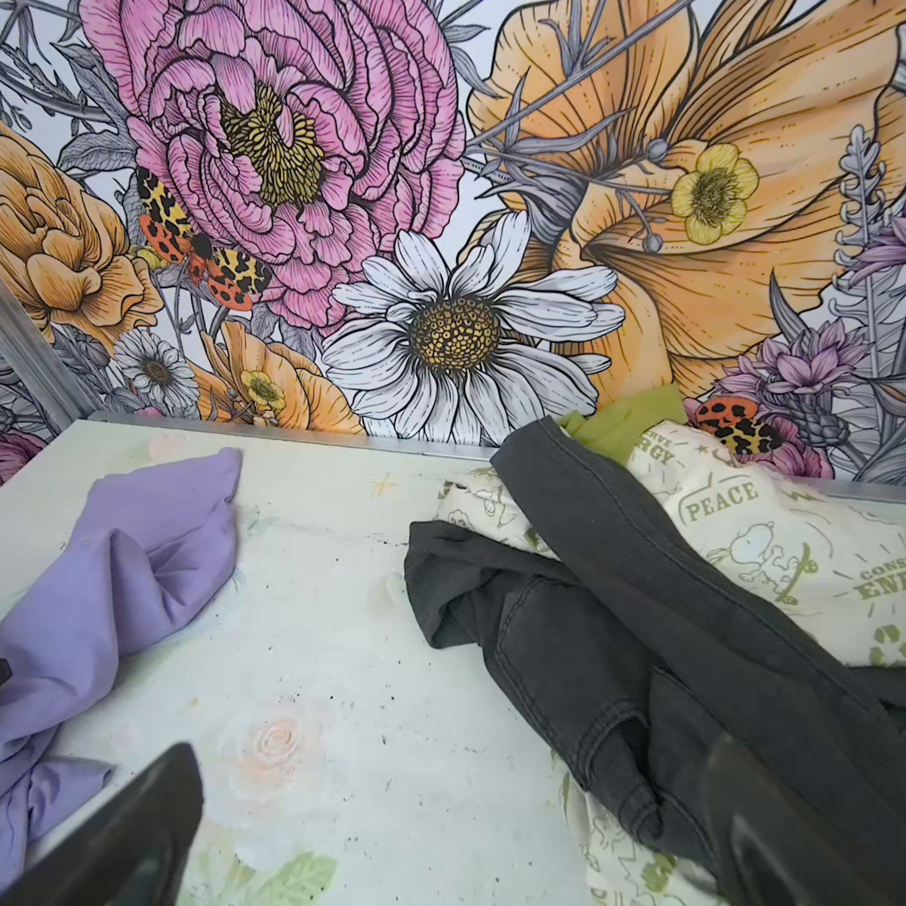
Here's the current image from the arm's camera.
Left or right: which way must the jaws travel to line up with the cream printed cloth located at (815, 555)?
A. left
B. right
B. right
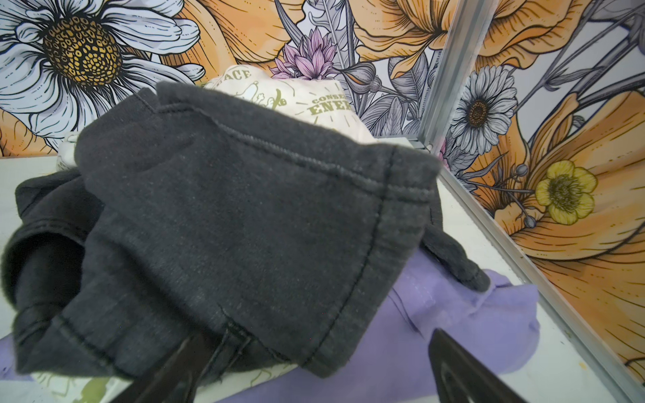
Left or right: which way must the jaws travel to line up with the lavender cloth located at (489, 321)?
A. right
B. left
A. right
